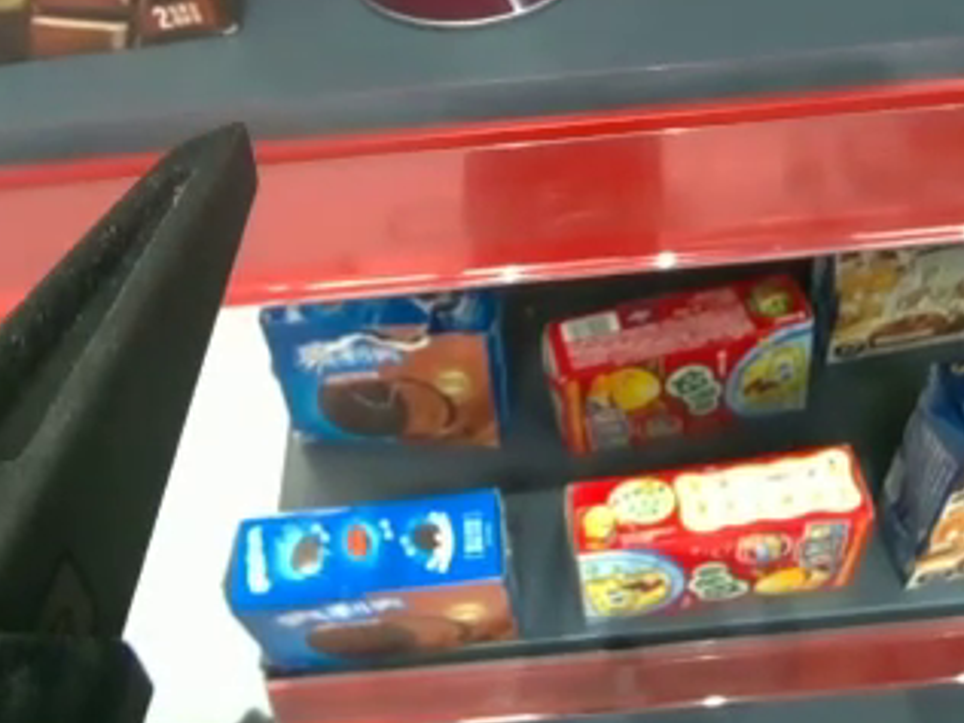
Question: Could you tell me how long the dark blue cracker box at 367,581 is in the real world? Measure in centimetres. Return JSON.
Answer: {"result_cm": 13.4}

